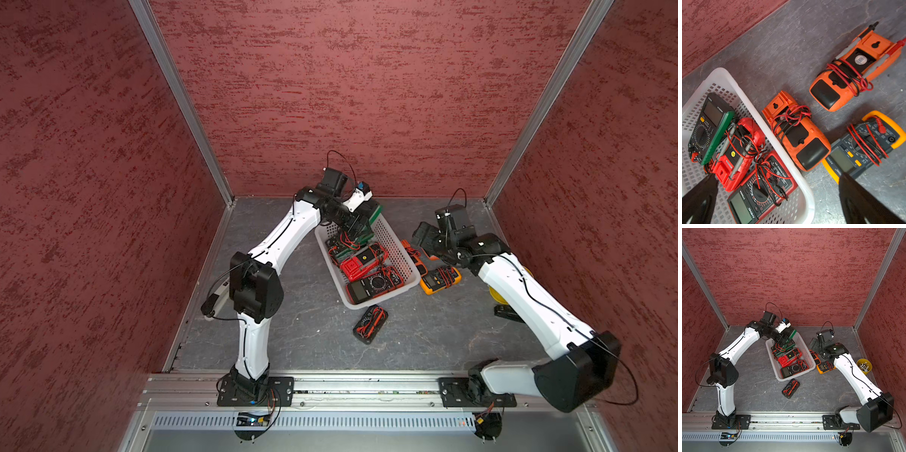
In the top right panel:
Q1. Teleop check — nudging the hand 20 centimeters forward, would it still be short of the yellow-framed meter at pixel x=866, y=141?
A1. no

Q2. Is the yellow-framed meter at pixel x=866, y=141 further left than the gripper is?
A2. no

